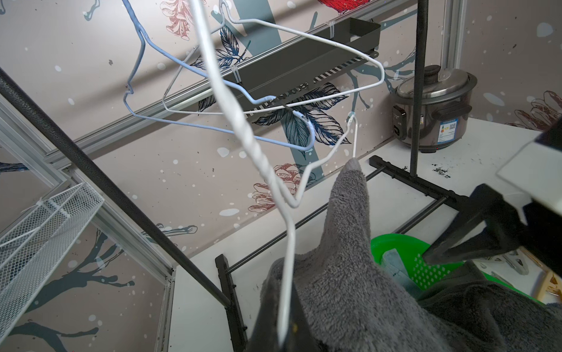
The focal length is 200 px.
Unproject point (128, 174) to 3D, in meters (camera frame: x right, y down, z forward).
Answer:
(-0.415, -0.004, 0.542)

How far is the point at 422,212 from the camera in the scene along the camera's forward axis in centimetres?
48.6

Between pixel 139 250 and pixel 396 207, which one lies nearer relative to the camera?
pixel 396 207

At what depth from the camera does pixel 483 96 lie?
703 millimetres

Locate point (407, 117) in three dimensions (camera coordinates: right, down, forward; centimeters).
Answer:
(38.7, -16.8, 62.1)

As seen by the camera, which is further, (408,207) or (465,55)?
(465,55)

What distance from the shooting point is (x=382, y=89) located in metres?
0.722

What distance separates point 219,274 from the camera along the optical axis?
0.549 metres

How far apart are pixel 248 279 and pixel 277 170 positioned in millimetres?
332

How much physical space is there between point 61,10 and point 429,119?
88.8 cm

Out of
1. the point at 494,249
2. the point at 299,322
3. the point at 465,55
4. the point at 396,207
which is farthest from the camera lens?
the point at 465,55

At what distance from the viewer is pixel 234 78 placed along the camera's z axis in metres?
0.490

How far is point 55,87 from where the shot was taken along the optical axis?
16.54 inches

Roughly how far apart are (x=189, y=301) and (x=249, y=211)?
299mm

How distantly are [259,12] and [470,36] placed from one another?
695 mm

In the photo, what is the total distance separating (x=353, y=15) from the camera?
547 millimetres

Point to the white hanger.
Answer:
(286, 220)

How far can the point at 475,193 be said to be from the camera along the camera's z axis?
0.586ft
